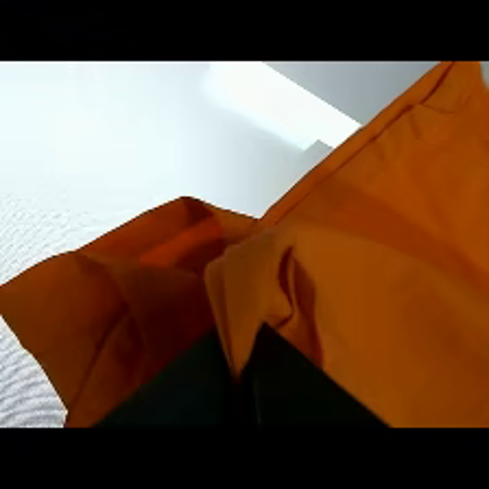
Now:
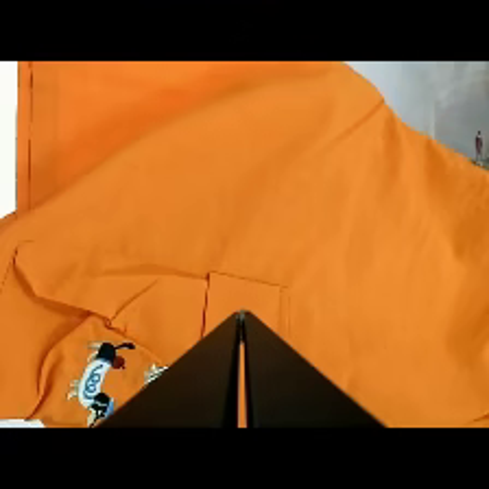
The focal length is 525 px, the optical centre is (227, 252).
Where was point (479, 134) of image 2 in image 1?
out of view
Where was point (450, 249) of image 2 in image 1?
out of view
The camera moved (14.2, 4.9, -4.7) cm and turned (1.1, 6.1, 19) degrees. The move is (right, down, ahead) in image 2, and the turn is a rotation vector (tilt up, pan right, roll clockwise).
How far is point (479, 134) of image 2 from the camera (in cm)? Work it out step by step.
In image 1: out of view, so can't triangulate
Depth ≈ 47.0 cm
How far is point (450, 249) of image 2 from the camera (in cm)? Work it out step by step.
In image 1: out of view, so can't triangulate
Depth ≈ 44.6 cm
